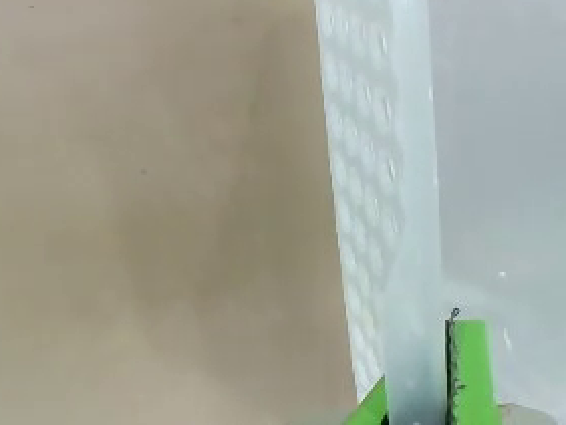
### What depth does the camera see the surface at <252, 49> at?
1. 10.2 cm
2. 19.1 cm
2

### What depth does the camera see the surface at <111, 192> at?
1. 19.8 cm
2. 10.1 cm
1

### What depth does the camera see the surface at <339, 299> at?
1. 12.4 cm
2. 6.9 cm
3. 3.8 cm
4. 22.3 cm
4

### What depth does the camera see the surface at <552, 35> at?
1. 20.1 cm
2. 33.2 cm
1

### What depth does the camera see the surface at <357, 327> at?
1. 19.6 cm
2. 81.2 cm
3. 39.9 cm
1

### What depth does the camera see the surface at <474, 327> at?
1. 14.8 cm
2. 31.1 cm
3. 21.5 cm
1

